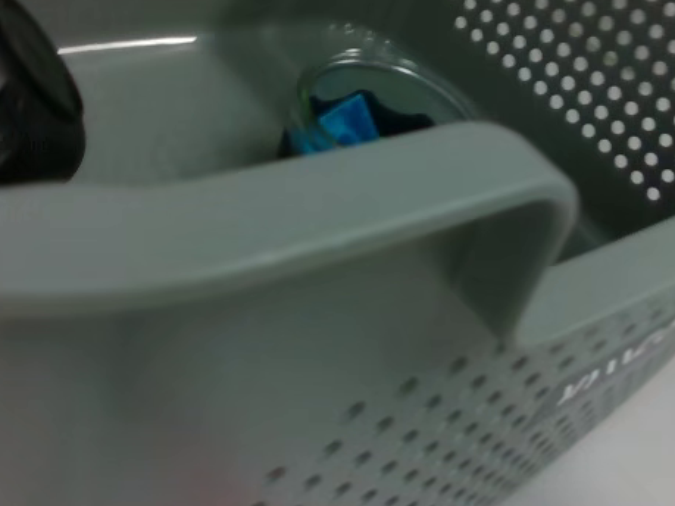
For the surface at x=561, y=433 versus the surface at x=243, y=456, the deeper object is the surface at x=561, y=433.
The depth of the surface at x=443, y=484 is 19.1 cm.
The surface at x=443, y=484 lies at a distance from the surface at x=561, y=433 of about 5.7 cm.
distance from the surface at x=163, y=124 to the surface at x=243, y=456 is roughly 26.5 cm
